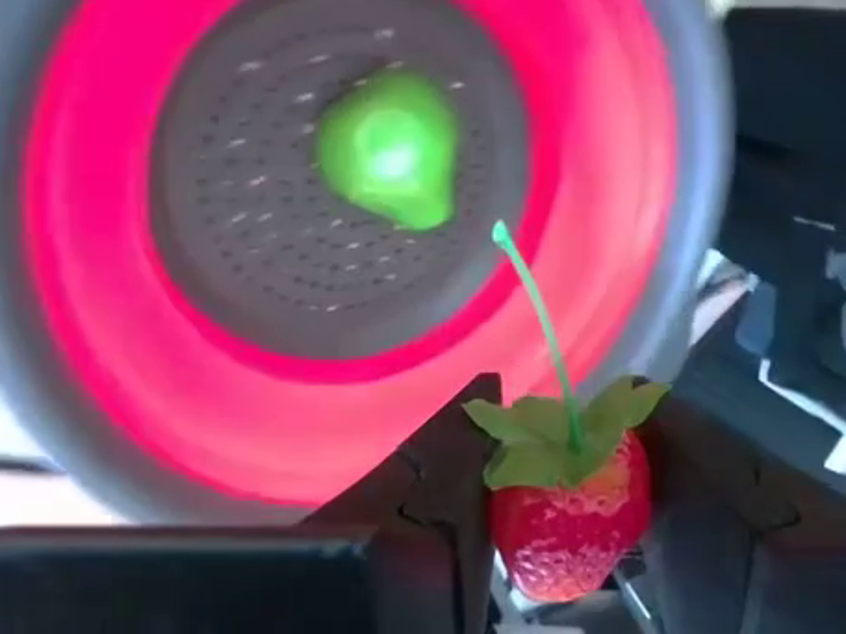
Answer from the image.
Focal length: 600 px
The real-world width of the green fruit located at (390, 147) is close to 47 mm.
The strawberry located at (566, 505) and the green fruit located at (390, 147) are 151 mm apart.
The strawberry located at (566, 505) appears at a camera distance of 81 mm.
